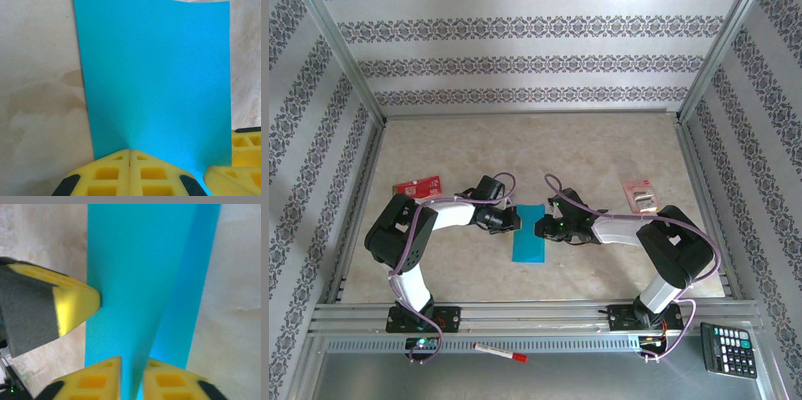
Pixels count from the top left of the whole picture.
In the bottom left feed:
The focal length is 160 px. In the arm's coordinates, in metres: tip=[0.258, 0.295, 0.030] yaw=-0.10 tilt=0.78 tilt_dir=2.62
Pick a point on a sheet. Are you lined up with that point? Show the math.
Sheet: at (138, 294)
Spot straight below the gripper: (150, 353)
Gap right in the image ≈ -0.009 m
Gap up in the image ≈ 0.038 m
Image right, in the arm's axes = (cos(yaw), sin(yaw)) = (cos(-0.10), sin(-0.10)) = (0.995, -0.100)
Image up, in the arm's axes = (-sin(yaw), cos(yaw)) = (0.100, 0.995)
Move = gap right * image right + gap up * image up = -0.009 * (0.995, -0.100) + 0.038 * (0.100, 0.995) = (-0.005, 0.039) m
Target = tip + move = (0.258, 0.295) + (-0.005, 0.039) = (0.253, 0.334) m
Length of the move = sqrt((-0.005)^2 + 0.039^2) = 0.039 m
Lined up (within 0.02 m)? 0.039 >= 0.02, so no
